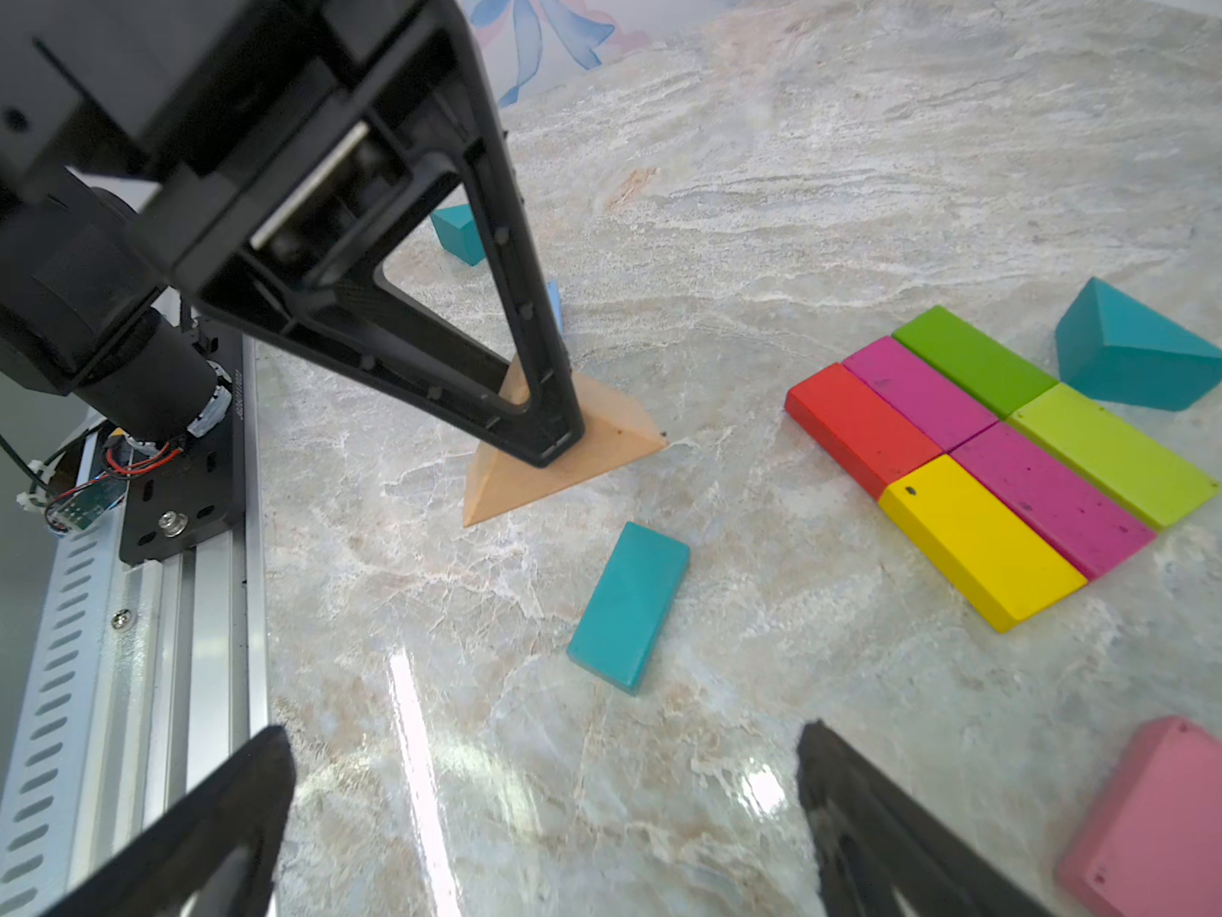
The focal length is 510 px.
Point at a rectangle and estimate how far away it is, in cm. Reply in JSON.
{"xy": [1000, 565], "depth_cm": 19.0}
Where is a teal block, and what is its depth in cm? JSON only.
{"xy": [643, 575], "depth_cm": 21.6}
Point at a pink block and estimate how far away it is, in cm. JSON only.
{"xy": [1162, 816], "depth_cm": 14.8}
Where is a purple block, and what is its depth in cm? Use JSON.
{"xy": [1055, 501], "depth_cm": 19.8}
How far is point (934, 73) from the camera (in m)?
0.391
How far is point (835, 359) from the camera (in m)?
0.272
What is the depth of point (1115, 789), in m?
0.159
